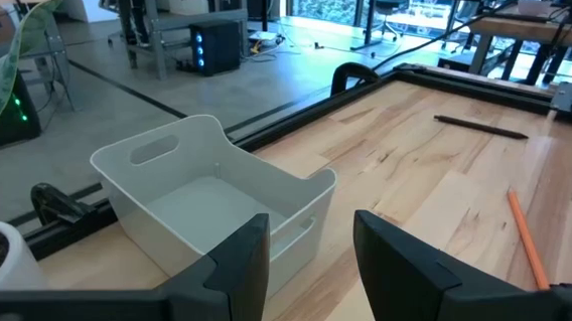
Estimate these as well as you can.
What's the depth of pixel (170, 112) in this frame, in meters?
2.574 meters
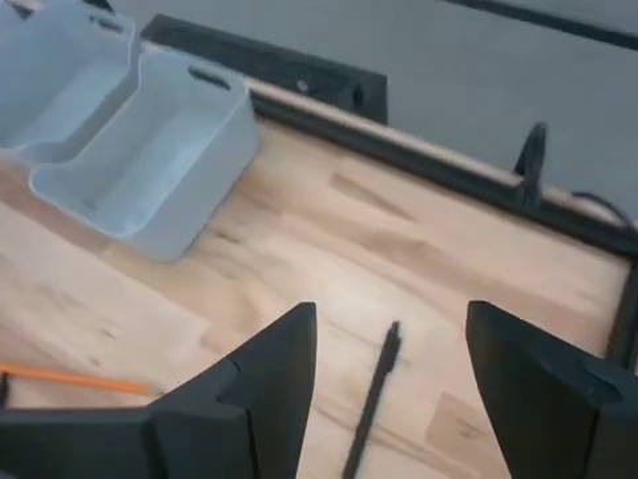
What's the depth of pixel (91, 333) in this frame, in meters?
0.428 meters
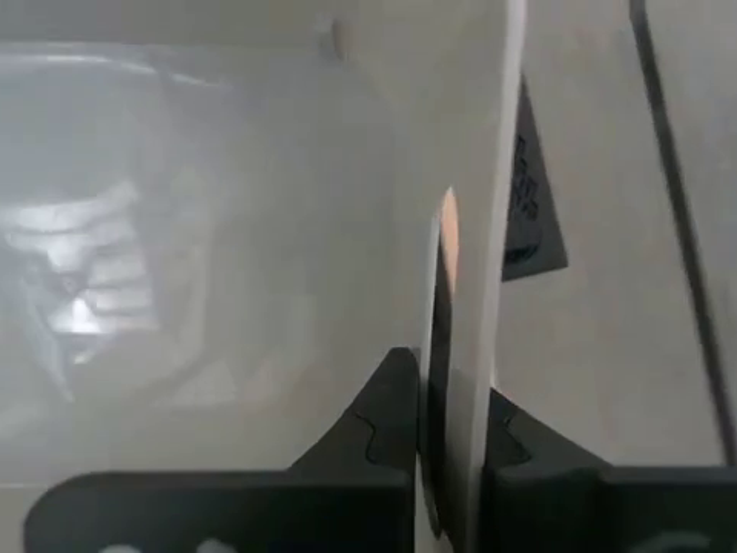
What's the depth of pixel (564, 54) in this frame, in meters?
1.477 meters
